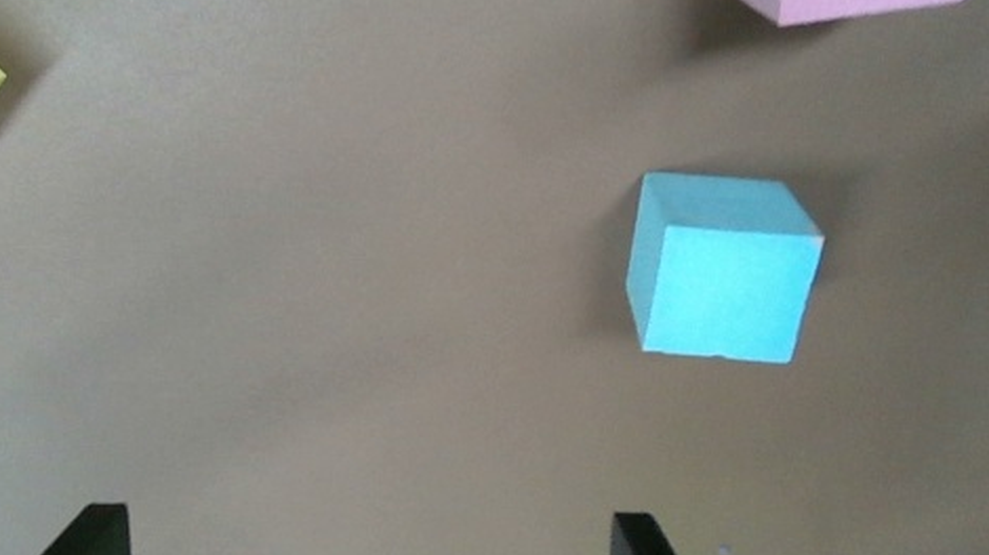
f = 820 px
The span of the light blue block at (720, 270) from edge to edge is 7.6 centimeters.
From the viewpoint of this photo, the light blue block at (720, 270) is 32.3 centimeters away.
